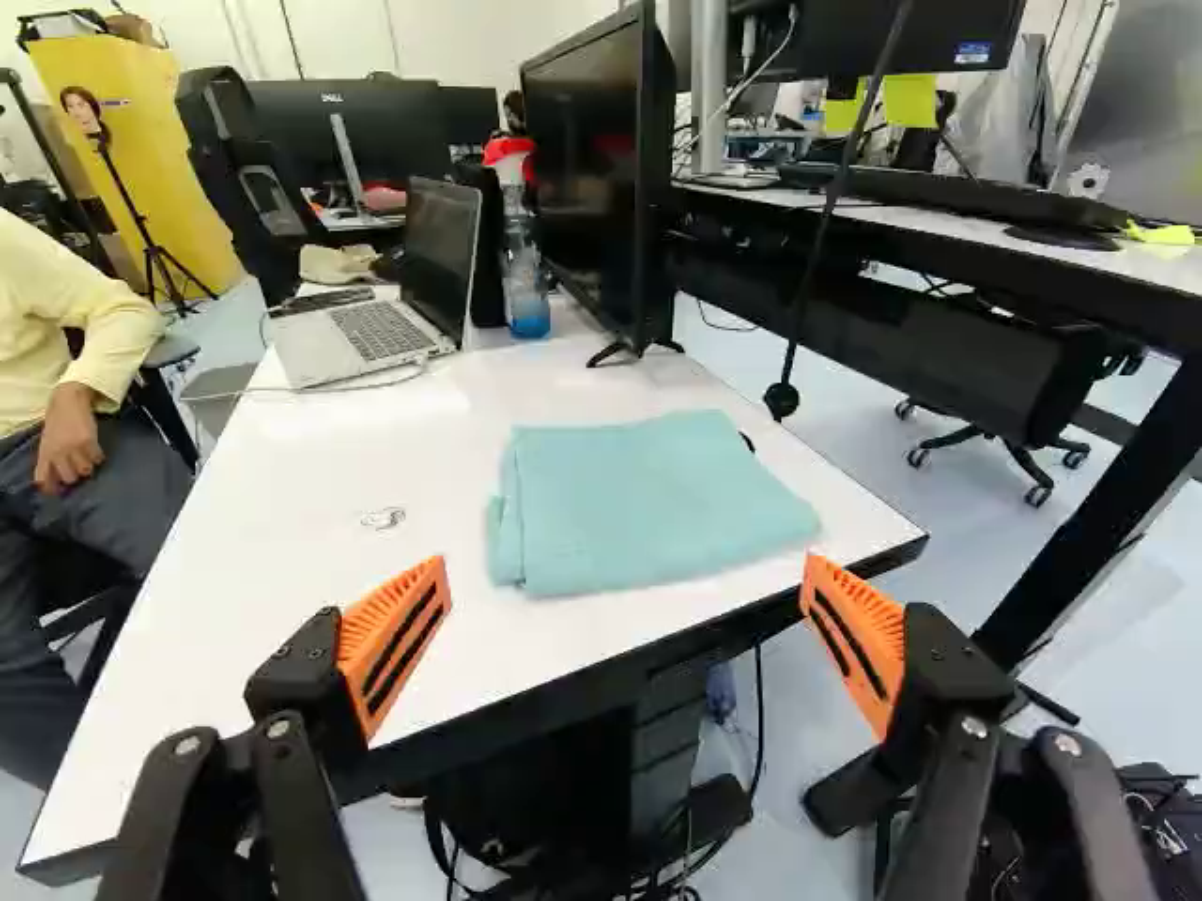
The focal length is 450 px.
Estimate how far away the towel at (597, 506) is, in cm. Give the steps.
Physical span ≈ 27.1 cm
Opposite edges: (487, 516), (790, 489)
Apparent span = √((790 - 487)² + (516 - 489)²) = 304 px
Depth = focal length · physical span / apparent span = 450 · 27.1 / 304 = 40.1 cm
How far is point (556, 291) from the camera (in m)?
0.958
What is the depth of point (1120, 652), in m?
1.127
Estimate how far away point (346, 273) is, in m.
1.049
